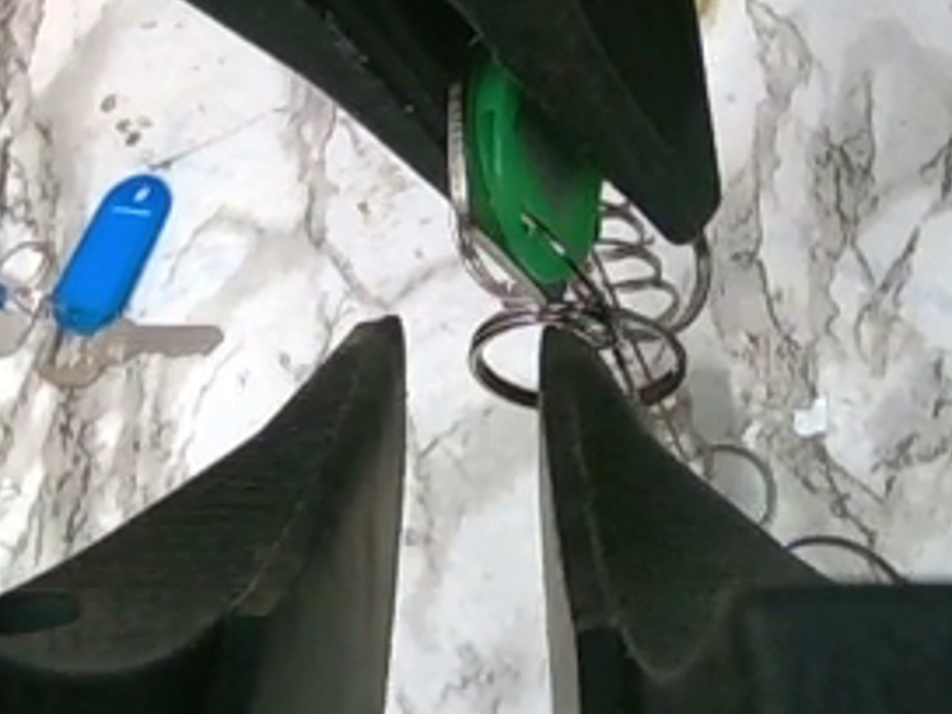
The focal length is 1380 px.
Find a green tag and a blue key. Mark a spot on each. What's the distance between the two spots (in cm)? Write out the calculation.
Green tag: pixel (533, 194), depth ≈ 12.1 cm
Blue key: pixel (106, 271), depth ≈ 36.4 cm
Gap across the image ≈ 11.5 cm
Depth gap = 36.4 - 12.1 = 24.3 cm
Total distance = √(gap across the image² + depth gap²) = √(11.5² + 24.3²) = 26.9 cm
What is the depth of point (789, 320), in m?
0.296
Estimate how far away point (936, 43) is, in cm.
32.0
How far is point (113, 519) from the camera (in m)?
0.328
